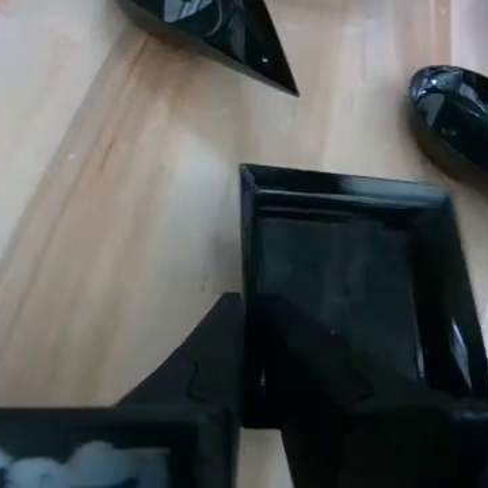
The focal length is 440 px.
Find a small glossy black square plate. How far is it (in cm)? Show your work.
Position in the image: (350, 239)
Opposite edges: (245, 297), (470, 291)
Apparent size = sqrt((470 - 245)^2 + (297 - 291)^2) = 225 px
Real size: about 5.4 cm
Depth = focal length * real size / apparent size = 440 * 5.4 / 225 = 10.6 cm
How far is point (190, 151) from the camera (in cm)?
13.3
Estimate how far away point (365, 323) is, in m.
0.10
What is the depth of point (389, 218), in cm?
11.5
